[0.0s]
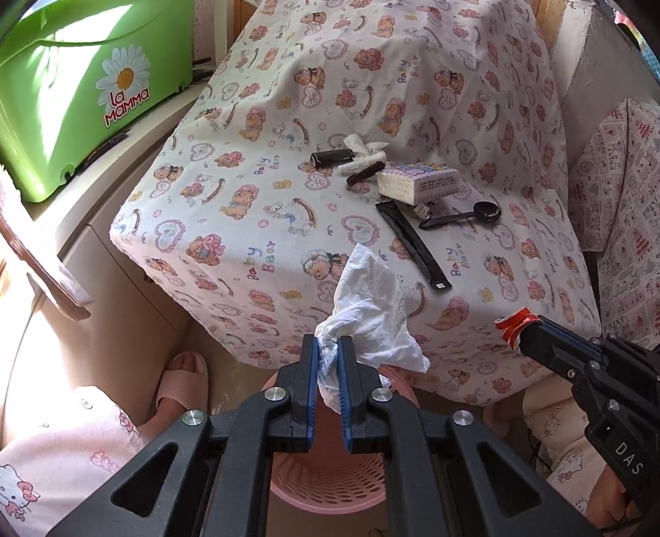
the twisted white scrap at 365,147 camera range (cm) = 28.1
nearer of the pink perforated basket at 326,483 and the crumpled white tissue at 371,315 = crumpled white tissue
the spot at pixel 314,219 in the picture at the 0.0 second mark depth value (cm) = 22.5
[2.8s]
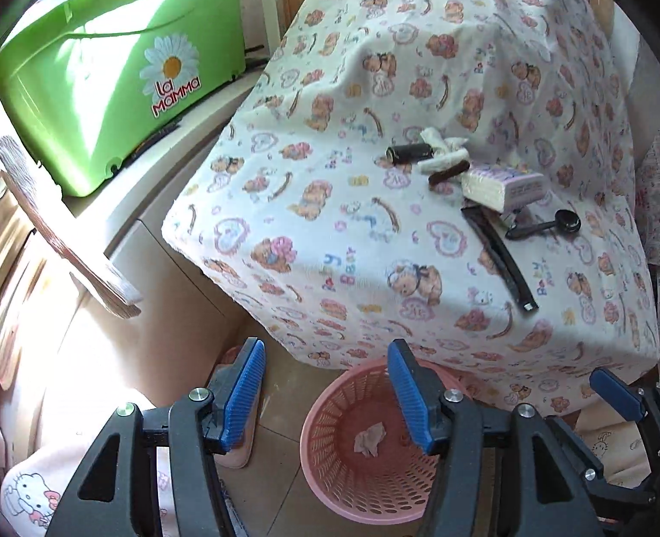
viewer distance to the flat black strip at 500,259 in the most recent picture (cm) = 17.0
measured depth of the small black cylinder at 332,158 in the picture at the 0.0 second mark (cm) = 27.1
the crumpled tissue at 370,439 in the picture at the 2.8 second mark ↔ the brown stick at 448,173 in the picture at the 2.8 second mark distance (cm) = 48.5
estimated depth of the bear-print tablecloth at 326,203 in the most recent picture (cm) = 21.1
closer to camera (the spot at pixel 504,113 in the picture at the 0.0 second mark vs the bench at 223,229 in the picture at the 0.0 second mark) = bench at 223,229 in the picture at the 0.0 second mark
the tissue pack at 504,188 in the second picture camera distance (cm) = 16.1
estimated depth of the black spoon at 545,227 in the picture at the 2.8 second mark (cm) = 18.4
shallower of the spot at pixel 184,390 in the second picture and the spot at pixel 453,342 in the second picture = spot at pixel 453,342 in the second picture
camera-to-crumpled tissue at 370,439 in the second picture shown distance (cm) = 44.5
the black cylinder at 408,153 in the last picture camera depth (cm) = 23.4
